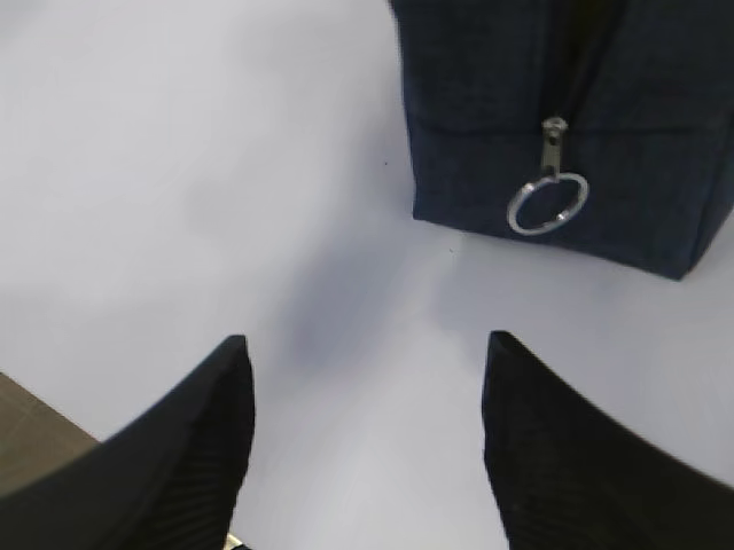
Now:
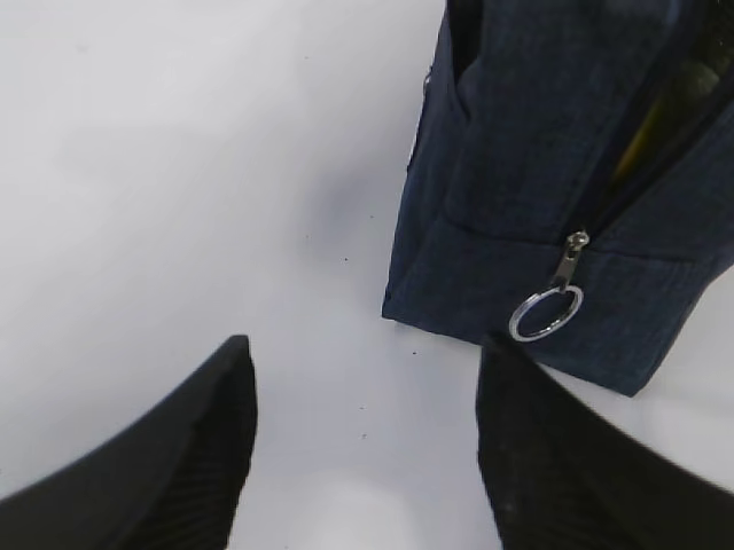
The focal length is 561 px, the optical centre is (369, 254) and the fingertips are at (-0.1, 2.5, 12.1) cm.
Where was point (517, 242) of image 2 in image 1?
[491, 137]
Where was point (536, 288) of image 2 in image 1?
[527, 178]
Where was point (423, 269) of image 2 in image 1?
[421, 172]
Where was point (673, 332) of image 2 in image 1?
[709, 208]
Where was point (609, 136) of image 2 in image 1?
[546, 11]
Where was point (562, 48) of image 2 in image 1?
out of view
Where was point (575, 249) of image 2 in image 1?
[553, 135]
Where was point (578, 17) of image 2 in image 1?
out of view
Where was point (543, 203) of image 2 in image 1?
[502, 92]
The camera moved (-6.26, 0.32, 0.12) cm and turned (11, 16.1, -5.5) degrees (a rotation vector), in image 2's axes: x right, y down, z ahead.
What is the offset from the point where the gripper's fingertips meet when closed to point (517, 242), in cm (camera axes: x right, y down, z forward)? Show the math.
Match in image 1: (491, 137)
Lens distortion: small
Corrected for the turn = (491, 137) rotated by (-11, -16.1, 5.5) degrees = (335, 252)
Disparity in x = 335 - 517 = -182 px
Pixels from centre = 335 - 369 = -34 px
Depth = (focal length * move right - pixels from centre * move ahead) / disparity = (561 * (-6.26) - (-34) * 0.12) / (-182) = (-3511.86 - (-4.08)) / (-182) = -3507.78 / (-182) = 19.3 cm
Right of the camera = (x - centre x) * depth / focal length = (517 - 369) * 19.3 / 561 = 5.1 cm
Down from the camera = (y - centre y) * depth / focal length = (242 - 254) * 19.3 / 561 = -0.4 cm
Offset = (right, down, depth) - fingertips = (5.1, -0.4, 19.3) - (-0.1, 2.5, 12.1) = (5.2, -2.9, 7.2) cm
Between the fingers? no
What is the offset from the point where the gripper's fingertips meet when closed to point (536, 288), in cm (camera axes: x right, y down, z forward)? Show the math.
Match in image 1: (527, 178)
Lens distortion: small
Corrected for the turn = (527, 178) rotated by (-11, -16.1, 5.5) degrees = (366, 295)
Disparity in x = 366 - 536 = -170 px
Pixels from centre = 366 - 369 = -3 px
Depth = (focal length * move right - pixels from centre * move ahead) / disparity = (561 * (-6.26) - (-3) * 0.12) / (-170) = (-3511.86 - (-0.36)) / (-170) = -3511.5 / (-170) = 20.7 cm
Right of the camera = (x - centre x) * depth / focal length = (536 - 369) * 20.7 / 561 = 6.2 cm
Down from the camera = (y - centre y) * depth / focal length = (288 - 254) * 20.7 / 561 = 1.3 cm
Offset = (right, down, depth) - fingertips = (6.2, 1.3, 20.7) - (-0.1, 2.5, 12.1) = (6.3, -1.2, 8.6) cm
Between the fingers? no
